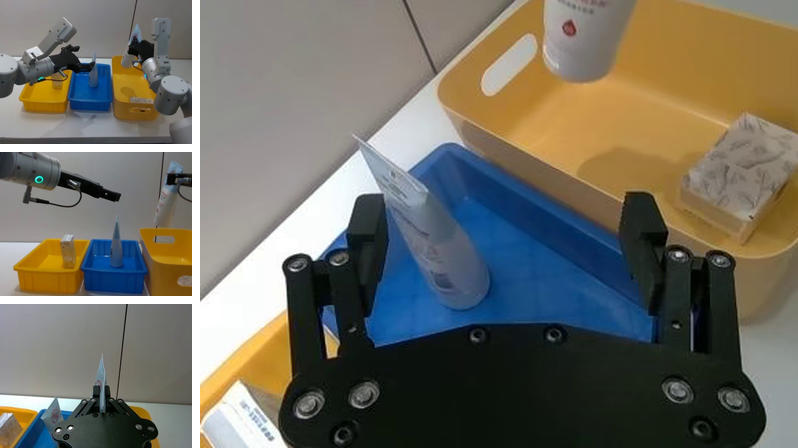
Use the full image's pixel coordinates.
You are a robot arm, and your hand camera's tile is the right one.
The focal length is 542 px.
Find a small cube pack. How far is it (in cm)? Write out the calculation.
Position in the image: (746, 173)
Edge pixels: (705, 220), (776, 125)
Apparent span = √((776 - 705)² + (220 - 125)²) = 119 px
Physical span ≈ 9.9 cm
Depth = focal length × physical span / apparent span = 542 × 9.9 / 119 = 45.1 cm
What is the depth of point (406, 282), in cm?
47.5
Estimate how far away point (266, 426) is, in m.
0.281
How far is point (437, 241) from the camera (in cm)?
33.0
